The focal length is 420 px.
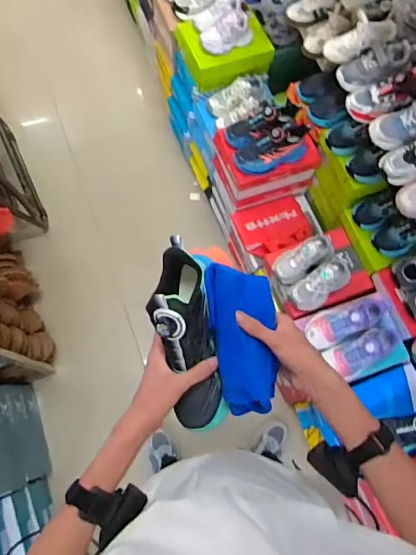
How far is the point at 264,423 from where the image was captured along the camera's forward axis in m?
1.654

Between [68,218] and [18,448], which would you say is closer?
[18,448]

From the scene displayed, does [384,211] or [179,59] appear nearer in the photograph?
[384,211]

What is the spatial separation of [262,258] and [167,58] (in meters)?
0.909

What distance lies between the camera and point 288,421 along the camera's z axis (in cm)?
156.6

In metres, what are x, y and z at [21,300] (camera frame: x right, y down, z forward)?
(-0.729, 0.088, 1.653)

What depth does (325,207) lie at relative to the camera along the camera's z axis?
1.419m

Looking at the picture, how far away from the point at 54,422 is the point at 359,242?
4.242 feet

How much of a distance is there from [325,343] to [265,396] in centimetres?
69.6

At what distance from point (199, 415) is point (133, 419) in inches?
3.40

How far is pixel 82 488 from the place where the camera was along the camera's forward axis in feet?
1.618

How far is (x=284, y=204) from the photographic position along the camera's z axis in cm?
149.3

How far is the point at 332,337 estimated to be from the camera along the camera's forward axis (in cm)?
118.1

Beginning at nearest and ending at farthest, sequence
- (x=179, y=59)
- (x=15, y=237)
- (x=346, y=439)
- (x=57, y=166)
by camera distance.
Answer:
(x=346, y=439) < (x=179, y=59) < (x=15, y=237) < (x=57, y=166)

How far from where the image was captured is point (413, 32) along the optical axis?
1065 mm

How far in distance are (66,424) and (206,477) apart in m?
1.249

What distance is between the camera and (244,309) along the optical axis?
0.560 metres

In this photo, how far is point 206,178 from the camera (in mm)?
1724

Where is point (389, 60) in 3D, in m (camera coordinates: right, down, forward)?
(0.457, -0.544, 1.063)

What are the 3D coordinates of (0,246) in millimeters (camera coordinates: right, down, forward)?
(-769, -113, 1564)

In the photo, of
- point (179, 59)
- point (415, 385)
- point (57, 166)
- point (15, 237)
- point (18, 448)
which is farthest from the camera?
point (57, 166)

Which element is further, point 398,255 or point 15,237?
point 15,237

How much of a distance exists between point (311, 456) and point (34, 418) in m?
1.313
